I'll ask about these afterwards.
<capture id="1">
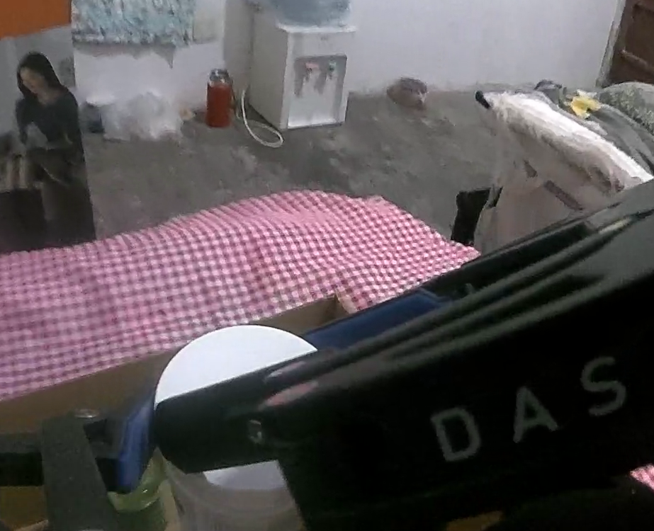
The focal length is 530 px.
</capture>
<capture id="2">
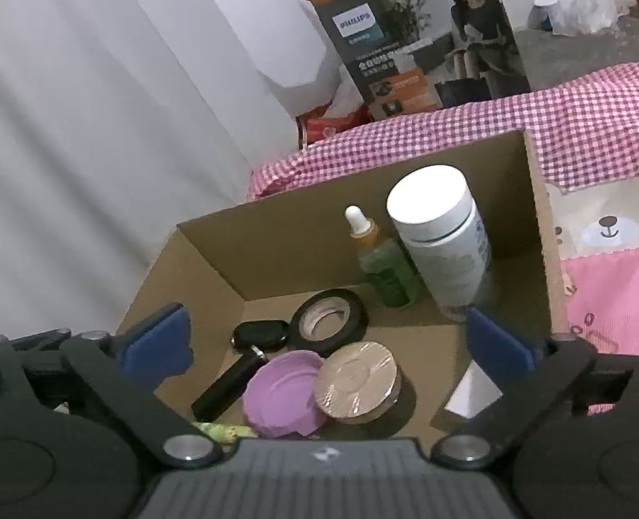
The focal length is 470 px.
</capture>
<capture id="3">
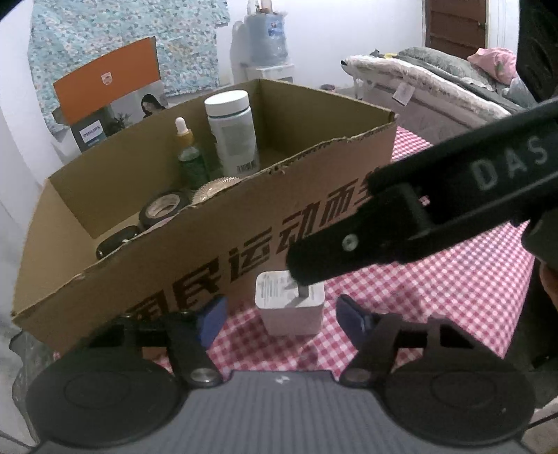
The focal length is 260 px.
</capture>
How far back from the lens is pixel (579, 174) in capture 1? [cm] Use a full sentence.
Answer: By my estimate, pixel (579, 174) in capture 1 is 61.9 cm from the camera.
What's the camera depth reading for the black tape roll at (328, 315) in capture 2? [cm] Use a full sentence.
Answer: Seen from the camera, the black tape roll at (328, 315) in capture 2 lies at a depth of 40.2 cm.
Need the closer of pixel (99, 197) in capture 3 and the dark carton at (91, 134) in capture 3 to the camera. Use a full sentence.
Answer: Depth-wise, of pixel (99, 197) in capture 3 and the dark carton at (91, 134) in capture 3, the nearer is pixel (99, 197) in capture 3.
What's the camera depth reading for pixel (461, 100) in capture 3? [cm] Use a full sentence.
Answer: The camera sees pixel (461, 100) in capture 3 at a depth of 43.5 cm.
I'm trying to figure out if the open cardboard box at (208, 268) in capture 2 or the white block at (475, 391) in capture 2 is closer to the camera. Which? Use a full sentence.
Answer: For the open cardboard box at (208, 268) in capture 2 versus the white block at (475, 391) in capture 2, closer to the camera is the white block.
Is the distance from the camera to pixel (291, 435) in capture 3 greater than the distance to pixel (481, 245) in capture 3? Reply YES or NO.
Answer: NO
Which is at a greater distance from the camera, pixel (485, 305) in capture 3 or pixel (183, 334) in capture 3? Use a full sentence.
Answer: Between pixel (485, 305) in capture 3 and pixel (183, 334) in capture 3, the object deeper in the scene is pixel (485, 305) in capture 3.
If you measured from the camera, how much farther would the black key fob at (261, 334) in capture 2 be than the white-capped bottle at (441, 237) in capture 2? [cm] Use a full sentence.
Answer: Taking the white-capped bottle at (441, 237) in capture 2 as the reference, the black key fob at (261, 334) in capture 2 is farther away by 13.5 cm.
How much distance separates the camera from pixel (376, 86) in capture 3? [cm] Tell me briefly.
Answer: Pixel (376, 86) in capture 3 is at a depth of 65.1 cm.
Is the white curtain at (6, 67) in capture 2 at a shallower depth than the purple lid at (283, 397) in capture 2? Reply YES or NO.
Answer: NO
